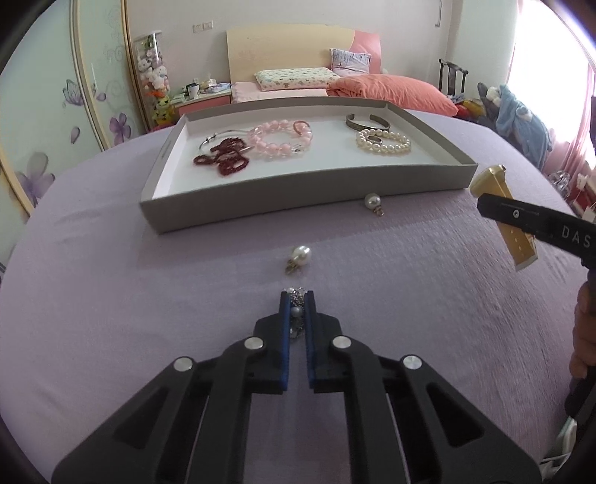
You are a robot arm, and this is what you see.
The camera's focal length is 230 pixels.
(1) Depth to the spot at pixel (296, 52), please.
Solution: ~1513 millimeters
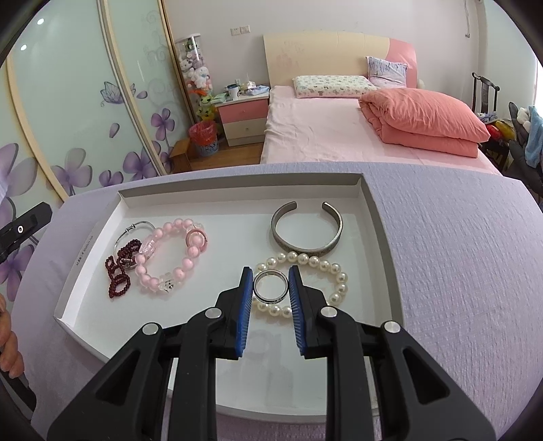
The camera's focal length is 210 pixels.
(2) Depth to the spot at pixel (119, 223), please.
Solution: ~247 millimeters
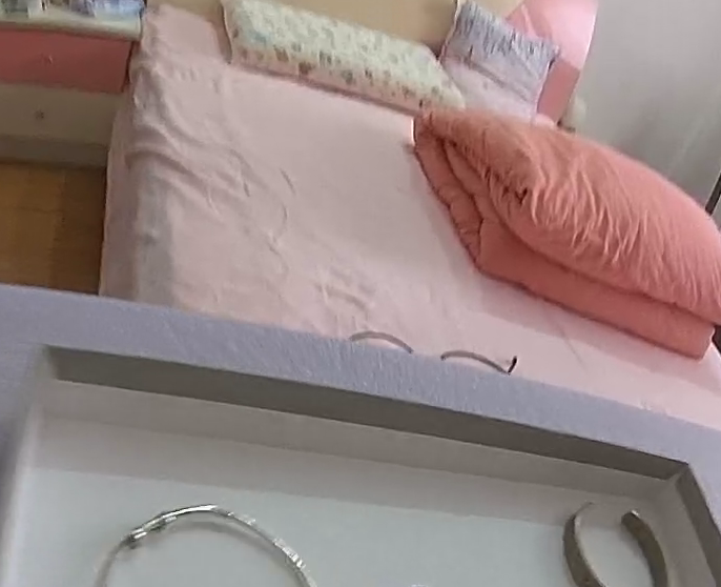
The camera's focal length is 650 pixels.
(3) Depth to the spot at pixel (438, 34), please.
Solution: ~2050 millimeters
